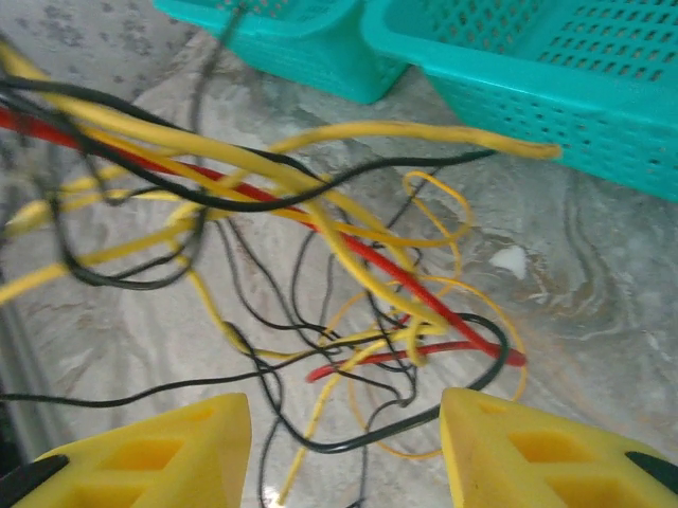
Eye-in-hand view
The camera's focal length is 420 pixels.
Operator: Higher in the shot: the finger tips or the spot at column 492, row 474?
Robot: the finger tips
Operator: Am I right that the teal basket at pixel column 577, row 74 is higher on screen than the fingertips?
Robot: yes
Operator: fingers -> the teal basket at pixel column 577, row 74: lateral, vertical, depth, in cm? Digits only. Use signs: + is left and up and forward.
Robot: -8.9, 6.7, 9.9
